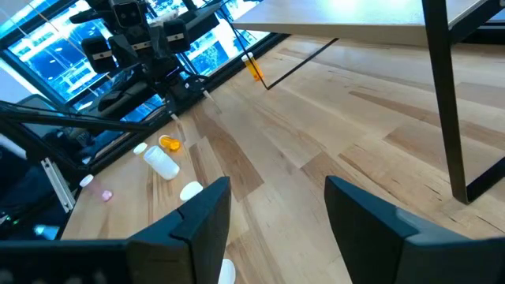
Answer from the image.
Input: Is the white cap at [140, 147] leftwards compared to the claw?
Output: Yep.
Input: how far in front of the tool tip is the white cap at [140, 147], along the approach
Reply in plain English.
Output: 14.1 inches along the approach axis.
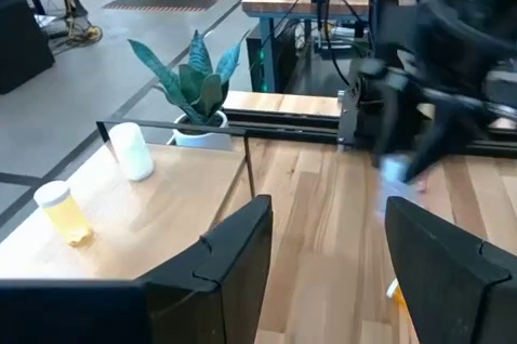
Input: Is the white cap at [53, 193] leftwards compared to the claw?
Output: Yep.
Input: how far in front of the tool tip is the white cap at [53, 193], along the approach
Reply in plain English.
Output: 7.0 inches along the approach axis.
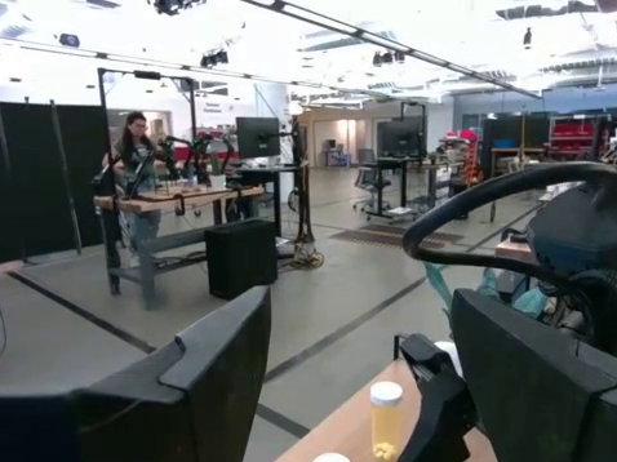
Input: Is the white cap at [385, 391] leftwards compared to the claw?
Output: Nope.
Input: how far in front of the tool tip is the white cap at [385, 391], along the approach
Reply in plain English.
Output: 7.3 inches along the approach axis.
